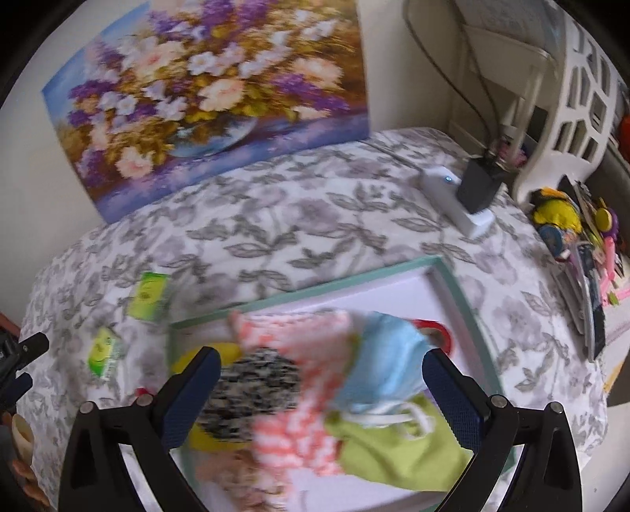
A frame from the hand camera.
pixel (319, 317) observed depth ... 8.8in
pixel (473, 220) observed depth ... 10.0in
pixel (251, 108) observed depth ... 12.5in
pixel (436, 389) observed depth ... 3.4in
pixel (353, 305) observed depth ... 9.5in
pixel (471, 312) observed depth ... 7.7in
